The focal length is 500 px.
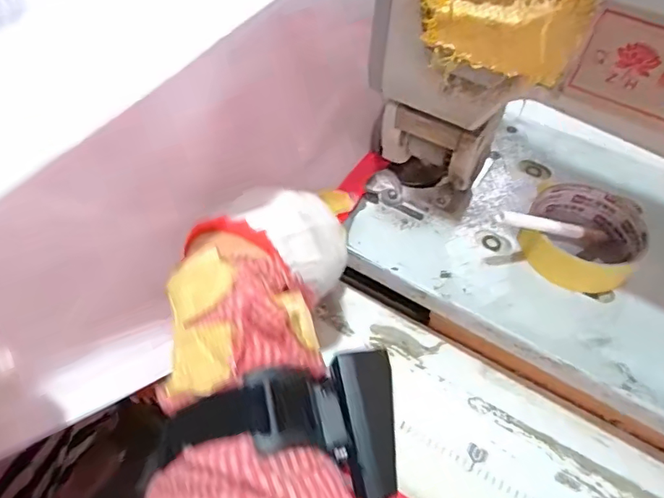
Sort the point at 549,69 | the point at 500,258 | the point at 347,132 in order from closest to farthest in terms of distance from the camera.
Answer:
the point at 549,69
the point at 500,258
the point at 347,132

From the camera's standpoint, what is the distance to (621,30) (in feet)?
0.78

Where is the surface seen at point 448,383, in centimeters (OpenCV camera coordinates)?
(8.4, 9.7, 35.9)

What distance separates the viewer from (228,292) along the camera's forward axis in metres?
0.22

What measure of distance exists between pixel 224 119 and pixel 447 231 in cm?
18.9

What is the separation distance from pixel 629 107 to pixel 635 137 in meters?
0.02

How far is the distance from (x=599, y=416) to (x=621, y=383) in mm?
57

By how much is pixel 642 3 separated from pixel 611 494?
0.29 metres

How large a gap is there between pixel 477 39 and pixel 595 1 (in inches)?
2.20

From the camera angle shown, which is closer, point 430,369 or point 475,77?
point 475,77

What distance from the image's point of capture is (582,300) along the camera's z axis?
1.138 ft

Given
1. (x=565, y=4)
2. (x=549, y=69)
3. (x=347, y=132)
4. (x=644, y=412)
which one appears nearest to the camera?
(x=565, y=4)

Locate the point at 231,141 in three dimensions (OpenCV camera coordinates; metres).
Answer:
(-0.077, -0.083, 0.383)

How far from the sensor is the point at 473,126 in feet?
1.06

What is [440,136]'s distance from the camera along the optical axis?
1.154 feet

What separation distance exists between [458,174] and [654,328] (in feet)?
0.55

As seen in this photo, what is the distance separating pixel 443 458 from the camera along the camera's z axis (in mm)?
327

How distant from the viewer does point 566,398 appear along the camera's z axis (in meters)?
0.36

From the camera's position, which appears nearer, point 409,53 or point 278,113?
point 409,53

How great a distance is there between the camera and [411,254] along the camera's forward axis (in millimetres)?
363

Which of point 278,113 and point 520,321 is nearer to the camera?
point 520,321

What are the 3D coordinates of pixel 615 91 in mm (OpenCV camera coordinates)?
(145, -80, 254)

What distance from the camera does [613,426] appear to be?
34.6 centimetres
